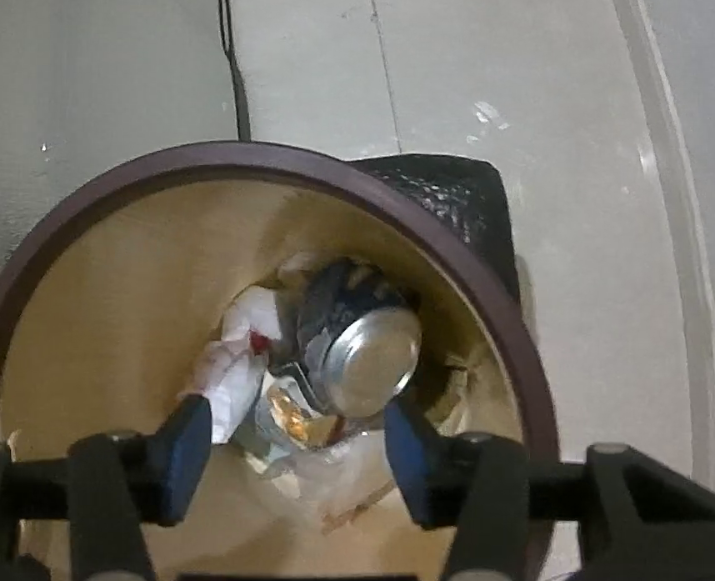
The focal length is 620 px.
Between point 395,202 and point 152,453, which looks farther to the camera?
point 395,202

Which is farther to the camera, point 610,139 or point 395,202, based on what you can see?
point 610,139

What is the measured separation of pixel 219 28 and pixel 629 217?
0.572m

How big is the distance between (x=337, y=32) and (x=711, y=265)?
0.532 meters

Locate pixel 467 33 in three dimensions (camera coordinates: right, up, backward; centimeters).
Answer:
(14.3, 31.8, -72.2)

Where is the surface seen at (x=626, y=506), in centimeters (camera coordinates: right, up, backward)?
(3.6, -2.9, -7.3)

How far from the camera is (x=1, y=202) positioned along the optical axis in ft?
1.170

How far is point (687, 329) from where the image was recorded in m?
0.654

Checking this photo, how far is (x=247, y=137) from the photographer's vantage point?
75.6cm

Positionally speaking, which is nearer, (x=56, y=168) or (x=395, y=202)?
(x=395, y=202)

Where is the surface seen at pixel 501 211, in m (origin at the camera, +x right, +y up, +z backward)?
(0.112, 0.060, -0.470)

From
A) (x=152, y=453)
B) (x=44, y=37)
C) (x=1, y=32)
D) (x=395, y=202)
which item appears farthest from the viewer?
(x=44, y=37)

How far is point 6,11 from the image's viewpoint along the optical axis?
36.4 cm

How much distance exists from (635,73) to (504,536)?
29.65 inches

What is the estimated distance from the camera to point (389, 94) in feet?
2.415

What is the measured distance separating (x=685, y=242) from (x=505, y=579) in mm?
676

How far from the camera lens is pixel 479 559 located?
6.4 cm

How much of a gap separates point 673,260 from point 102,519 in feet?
2.388

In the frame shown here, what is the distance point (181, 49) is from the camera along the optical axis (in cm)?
64.2

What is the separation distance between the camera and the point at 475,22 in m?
0.720

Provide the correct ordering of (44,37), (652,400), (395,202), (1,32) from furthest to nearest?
(652,400) → (44,37) → (1,32) → (395,202)

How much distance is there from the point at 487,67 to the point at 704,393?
46.5cm

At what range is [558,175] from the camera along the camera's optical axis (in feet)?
2.290
